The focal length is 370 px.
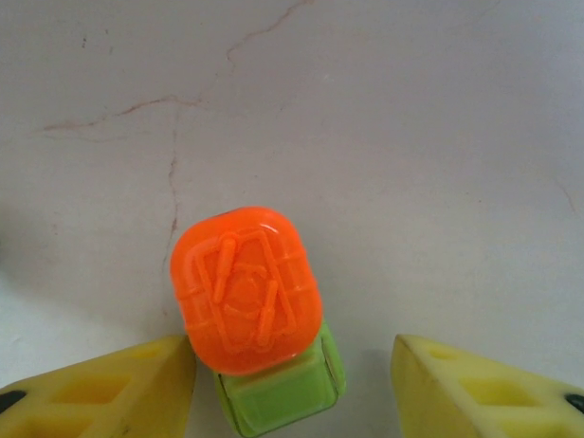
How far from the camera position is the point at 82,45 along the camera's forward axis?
0.339 ft

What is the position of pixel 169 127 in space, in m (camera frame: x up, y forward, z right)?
(0.025, 0.102, -0.034)

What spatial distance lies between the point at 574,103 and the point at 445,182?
4.7 cm

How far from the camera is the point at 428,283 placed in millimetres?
103

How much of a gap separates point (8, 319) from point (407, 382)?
0.10 meters

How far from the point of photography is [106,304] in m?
0.10

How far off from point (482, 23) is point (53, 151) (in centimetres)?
12.8

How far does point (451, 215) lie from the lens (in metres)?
0.10

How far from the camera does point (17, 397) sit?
0.06 metres

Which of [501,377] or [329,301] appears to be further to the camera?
[329,301]

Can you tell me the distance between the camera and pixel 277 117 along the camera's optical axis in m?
0.10

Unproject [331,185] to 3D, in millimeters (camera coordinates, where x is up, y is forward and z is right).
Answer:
(9, 104, 11)

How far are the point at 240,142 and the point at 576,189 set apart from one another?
0.321ft

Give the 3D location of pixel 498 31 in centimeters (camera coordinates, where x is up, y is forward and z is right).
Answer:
(5.6, 11.1, 6.1)

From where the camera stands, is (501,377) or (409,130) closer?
(501,377)

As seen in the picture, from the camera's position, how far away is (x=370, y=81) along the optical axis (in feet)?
0.35

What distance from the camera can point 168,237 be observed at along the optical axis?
10.0 cm

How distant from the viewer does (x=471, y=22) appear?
0.362 ft

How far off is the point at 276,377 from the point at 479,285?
6.6cm

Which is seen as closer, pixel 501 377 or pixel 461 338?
pixel 501 377

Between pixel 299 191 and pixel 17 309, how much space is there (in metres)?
0.08
